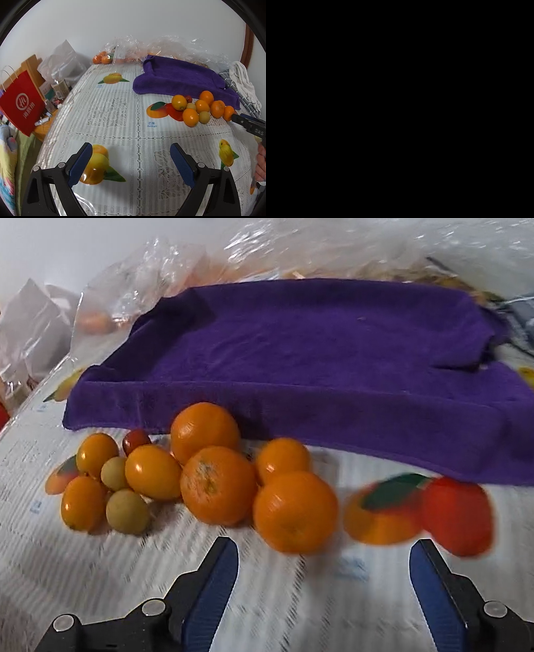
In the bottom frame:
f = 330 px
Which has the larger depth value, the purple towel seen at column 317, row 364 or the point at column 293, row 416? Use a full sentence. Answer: Between the purple towel seen at column 317, row 364 and the point at column 293, row 416, the one lying at greater depth is the purple towel seen at column 317, row 364.
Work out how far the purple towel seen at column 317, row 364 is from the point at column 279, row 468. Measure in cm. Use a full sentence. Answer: distance from the purple towel seen at column 317, row 364 to the point at column 279, row 468 is roughly 12.7cm
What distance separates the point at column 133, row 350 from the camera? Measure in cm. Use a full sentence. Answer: Along the camera's viewing axis, the point at column 133, row 350 is 30.5cm out.
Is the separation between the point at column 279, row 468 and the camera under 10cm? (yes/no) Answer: No
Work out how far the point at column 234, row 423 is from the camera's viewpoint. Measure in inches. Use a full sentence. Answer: In camera coordinates, the point at column 234, row 423 has a depth of 7.7in.
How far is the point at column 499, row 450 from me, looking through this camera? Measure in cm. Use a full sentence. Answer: In camera coordinates, the point at column 499, row 450 has a depth of 14.7cm.
